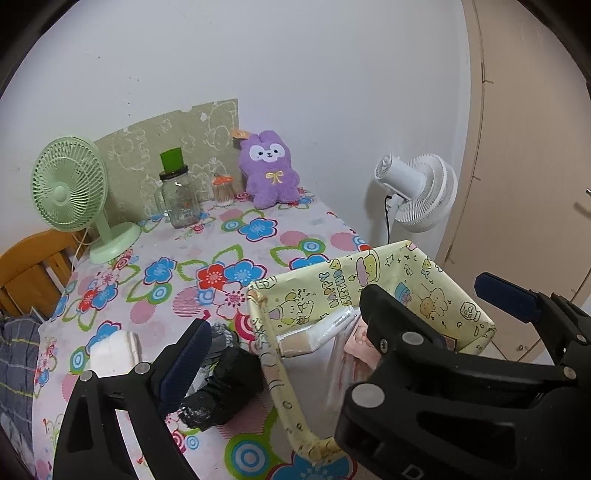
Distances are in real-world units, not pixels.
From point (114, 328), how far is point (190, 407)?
219 millimetres

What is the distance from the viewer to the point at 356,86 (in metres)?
0.56

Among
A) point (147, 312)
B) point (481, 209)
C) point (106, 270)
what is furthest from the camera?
point (481, 209)

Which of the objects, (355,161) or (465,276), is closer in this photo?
(355,161)

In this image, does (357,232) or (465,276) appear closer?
(357,232)

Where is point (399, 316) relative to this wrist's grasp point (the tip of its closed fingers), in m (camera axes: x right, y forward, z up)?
(0.037, -0.055, 0.013)

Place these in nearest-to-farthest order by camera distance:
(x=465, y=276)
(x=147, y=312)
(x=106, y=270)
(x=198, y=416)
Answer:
(x=198, y=416) < (x=147, y=312) < (x=106, y=270) < (x=465, y=276)

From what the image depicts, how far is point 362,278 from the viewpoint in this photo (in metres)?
0.25

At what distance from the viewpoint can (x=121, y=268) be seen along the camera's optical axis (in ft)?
1.26

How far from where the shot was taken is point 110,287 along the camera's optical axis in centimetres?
33.9

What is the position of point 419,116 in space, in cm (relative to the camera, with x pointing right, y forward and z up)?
(48.7, 68.5, 56.6)

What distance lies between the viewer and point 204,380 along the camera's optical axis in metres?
0.22

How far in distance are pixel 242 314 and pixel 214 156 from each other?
1.548 ft

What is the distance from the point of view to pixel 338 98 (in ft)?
1.87

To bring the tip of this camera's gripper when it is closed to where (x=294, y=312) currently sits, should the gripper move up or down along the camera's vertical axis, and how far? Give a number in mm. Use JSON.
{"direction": "down", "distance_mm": 23}

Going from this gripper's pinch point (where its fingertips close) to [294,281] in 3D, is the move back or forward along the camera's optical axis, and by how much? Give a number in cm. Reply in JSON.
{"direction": "forward", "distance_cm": 8.3}

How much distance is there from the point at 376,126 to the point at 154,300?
0.82 m

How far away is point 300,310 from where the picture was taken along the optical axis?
0.781ft

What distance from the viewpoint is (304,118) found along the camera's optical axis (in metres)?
0.58

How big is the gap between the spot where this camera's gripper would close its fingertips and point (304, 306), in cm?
10.8

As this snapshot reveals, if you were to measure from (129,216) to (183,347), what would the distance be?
669mm

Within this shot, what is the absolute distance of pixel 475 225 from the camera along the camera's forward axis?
88.7cm

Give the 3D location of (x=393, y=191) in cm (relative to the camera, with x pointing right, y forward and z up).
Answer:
(31.1, 67.6, 21.7)

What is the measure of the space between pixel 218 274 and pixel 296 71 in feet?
1.91

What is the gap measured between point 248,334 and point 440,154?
3.562 feet

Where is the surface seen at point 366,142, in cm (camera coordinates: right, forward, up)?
(24.0, 69.5, 40.4)

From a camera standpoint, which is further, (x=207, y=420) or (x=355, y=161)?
(x=355, y=161)
